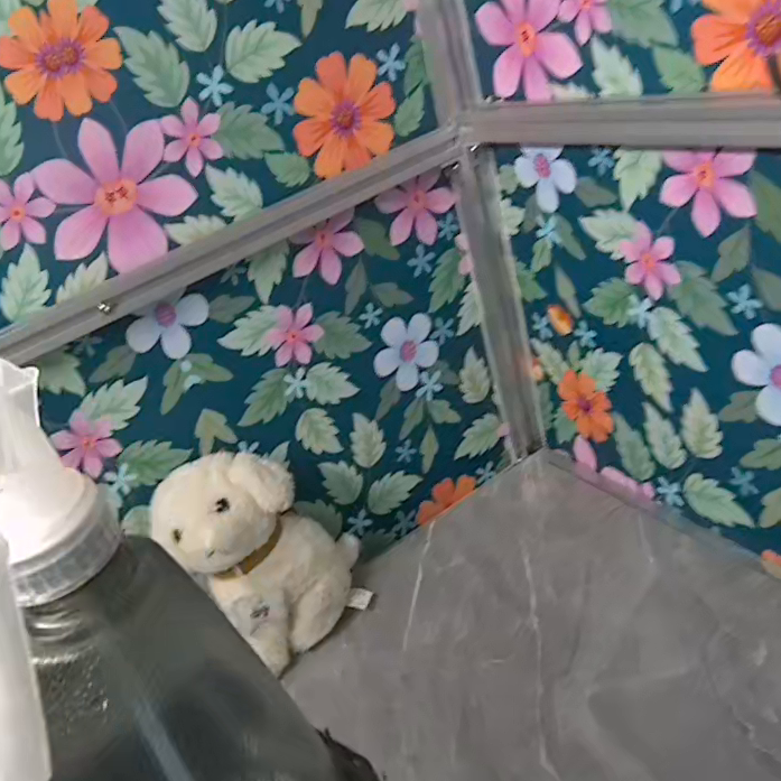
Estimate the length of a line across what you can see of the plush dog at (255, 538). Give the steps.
True span: about 22.3 cm
Edges: (188, 463), (333, 626)
Apparent span = sqrt((333 - 188)^2 + (626 - 463)^2) = 218 px
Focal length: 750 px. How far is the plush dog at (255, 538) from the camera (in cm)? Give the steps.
Depth = focal length * true span / apparent span = 750 * 22.3 / 218 = 76.7 cm
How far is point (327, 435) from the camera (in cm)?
89.1
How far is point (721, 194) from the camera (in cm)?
60.5
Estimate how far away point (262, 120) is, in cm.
75.0
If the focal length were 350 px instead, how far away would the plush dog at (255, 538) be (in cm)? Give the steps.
Depth = focal length * true span / apparent span = 350 * 22.3 / 218 = 35.8 cm
